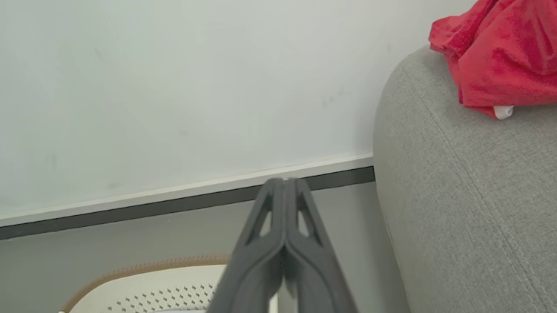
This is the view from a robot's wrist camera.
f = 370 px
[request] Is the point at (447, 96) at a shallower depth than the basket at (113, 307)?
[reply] Yes
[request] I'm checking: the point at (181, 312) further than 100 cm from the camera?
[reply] No
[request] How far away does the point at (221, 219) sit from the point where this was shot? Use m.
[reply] Looks like 0.767 m.
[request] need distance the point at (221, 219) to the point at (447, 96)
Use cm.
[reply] Looks like 54.6 cm.
